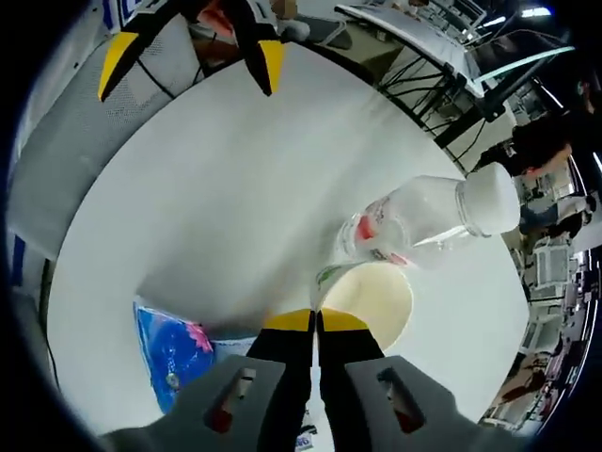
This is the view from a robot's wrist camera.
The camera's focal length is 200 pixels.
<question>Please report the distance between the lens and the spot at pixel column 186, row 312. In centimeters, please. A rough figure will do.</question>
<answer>roughly 16cm</answer>
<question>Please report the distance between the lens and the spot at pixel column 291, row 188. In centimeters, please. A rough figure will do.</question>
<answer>roughly 22cm</answer>
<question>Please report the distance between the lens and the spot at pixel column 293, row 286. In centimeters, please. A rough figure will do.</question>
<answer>roughly 19cm</answer>
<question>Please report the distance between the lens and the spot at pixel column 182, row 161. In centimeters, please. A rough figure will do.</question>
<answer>roughly 19cm</answer>
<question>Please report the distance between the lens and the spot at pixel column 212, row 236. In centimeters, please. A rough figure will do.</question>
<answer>roughly 18cm</answer>
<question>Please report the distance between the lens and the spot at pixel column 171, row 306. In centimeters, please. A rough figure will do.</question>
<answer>roughly 15cm</answer>
